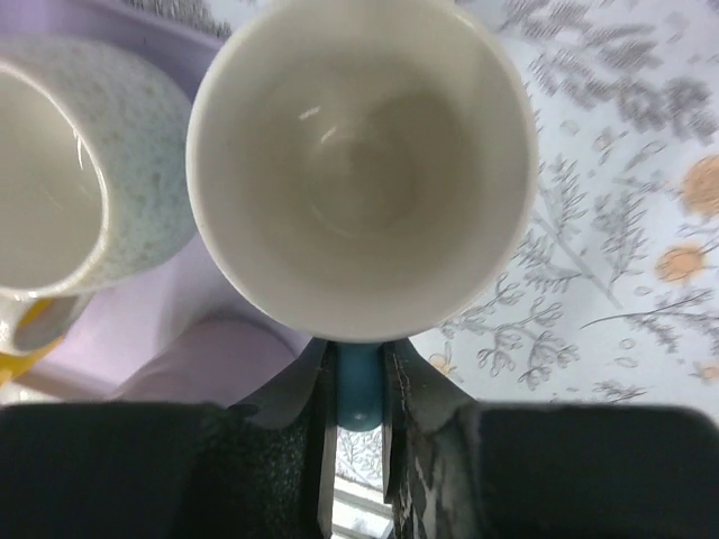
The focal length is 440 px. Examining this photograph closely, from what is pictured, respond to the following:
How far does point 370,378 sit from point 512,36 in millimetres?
161

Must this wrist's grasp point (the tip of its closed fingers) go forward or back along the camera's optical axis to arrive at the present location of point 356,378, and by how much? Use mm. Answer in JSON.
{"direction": "back", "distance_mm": 31}

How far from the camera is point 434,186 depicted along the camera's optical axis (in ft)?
0.479

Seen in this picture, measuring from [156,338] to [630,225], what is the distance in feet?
0.852

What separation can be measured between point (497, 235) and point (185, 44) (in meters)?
0.174

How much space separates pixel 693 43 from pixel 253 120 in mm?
190

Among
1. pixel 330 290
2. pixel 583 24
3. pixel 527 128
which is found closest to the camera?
pixel 527 128

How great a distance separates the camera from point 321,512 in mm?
74

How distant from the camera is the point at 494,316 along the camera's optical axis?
0.762 ft

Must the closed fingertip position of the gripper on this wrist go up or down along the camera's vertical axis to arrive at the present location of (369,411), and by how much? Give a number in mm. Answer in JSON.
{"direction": "down", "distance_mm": 19}

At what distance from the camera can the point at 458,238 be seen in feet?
0.401

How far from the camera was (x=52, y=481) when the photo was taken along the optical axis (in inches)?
1.22

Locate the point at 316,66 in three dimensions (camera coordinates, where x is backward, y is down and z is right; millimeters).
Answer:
(-116, -55, -13)

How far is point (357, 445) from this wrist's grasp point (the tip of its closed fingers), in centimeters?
14.8

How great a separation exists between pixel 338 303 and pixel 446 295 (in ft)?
0.094

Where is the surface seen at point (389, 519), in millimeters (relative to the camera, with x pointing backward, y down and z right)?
(-287, 161, 17)

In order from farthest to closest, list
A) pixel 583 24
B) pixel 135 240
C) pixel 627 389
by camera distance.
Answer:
pixel 627 389 > pixel 583 24 > pixel 135 240

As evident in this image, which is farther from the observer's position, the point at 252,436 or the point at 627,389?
the point at 627,389

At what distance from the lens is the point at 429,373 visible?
0.095 m

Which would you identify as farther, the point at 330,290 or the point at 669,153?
the point at 669,153

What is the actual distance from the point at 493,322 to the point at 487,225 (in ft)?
0.435

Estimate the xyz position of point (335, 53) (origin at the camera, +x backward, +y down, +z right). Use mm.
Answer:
(-112, -57, -7)

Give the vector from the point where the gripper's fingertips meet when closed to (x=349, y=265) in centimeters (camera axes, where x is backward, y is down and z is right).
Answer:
(0.8, -2.1, -0.4)

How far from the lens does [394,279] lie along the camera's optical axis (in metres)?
0.128

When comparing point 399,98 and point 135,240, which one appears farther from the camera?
point 135,240

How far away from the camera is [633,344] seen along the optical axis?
231mm

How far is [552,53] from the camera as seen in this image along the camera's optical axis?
0.621 feet
